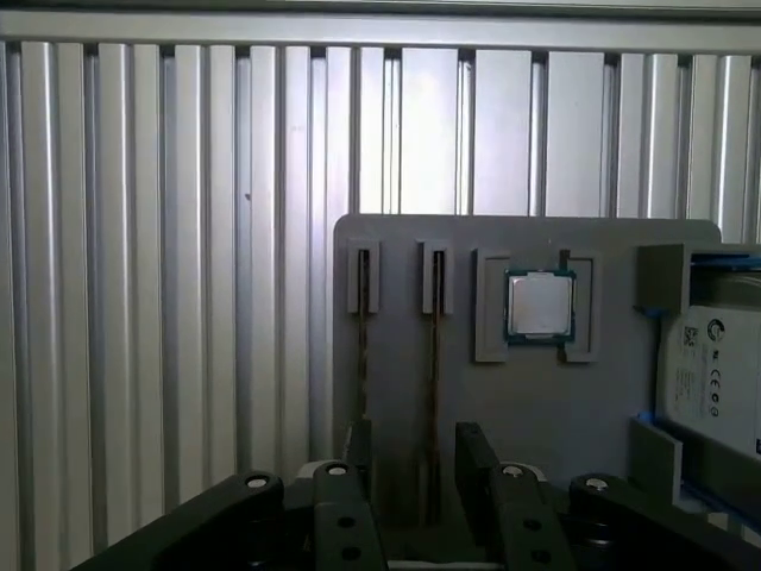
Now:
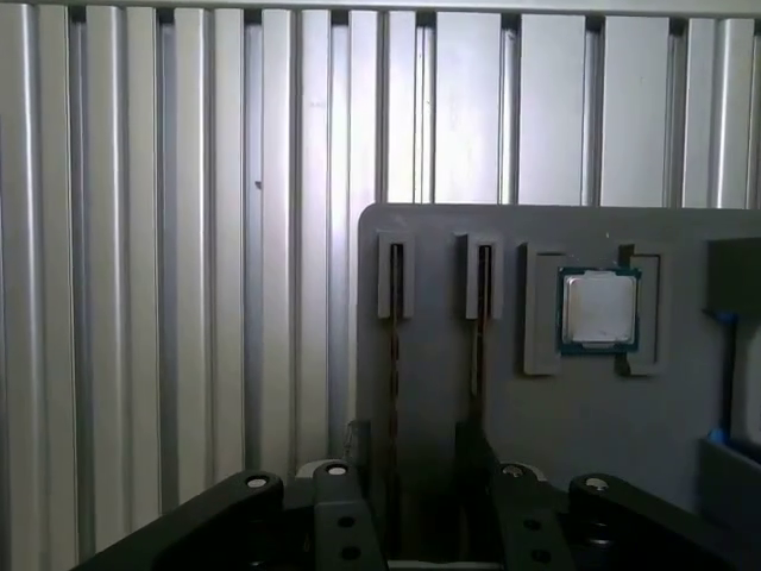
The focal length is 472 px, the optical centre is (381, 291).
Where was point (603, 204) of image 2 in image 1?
[547, 212]
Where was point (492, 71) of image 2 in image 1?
[450, 99]
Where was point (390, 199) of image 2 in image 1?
[362, 209]
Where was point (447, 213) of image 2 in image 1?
[409, 222]
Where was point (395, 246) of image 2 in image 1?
[362, 252]
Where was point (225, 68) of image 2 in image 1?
[218, 97]
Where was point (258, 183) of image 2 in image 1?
[248, 196]
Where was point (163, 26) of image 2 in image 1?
[165, 60]
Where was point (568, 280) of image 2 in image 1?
[513, 280]
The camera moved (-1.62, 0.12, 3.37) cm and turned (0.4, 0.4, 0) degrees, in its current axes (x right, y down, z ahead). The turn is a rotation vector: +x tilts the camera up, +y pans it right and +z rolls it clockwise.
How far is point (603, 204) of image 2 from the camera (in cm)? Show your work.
Match in image 1: (547, 212)
Lens distortion: small
Corrected for the turn = (547, 212) rotated by (-0.4, -0.4, 0) degrees = (543, 216)
Disparity in x = 543 − 603 = -60 px
Pixels from centre = 543 − 381 = 162 px
Depth = (focal length × move right − pixels from centre × move ahead) / disparity = (472 × (-1.62) − 162 × 3.37) / (-60) = (-764.64 − 545.94) / (-60) = -1310.58 / (-60) = 21.8 cm
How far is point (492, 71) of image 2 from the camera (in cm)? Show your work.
Match in image 1: (450, 99)
Lens distortion: small
Corrected for the turn = (450, 99) rotated by (-0.4, -0.4, 0) degrees = (446, 103)
Disparity in x = 446 − 492 = -46 px
Pixels from centre = 446 − 381 = 65 px
Depth = (focal length × move right − pixels from centre × move ahead) / disparity = (472 × (-1.62) − 65 × 3.37) / (-46) = (-764.64 − 219.05) / (-46) = -983.69 / (-46) = 21.4 cm
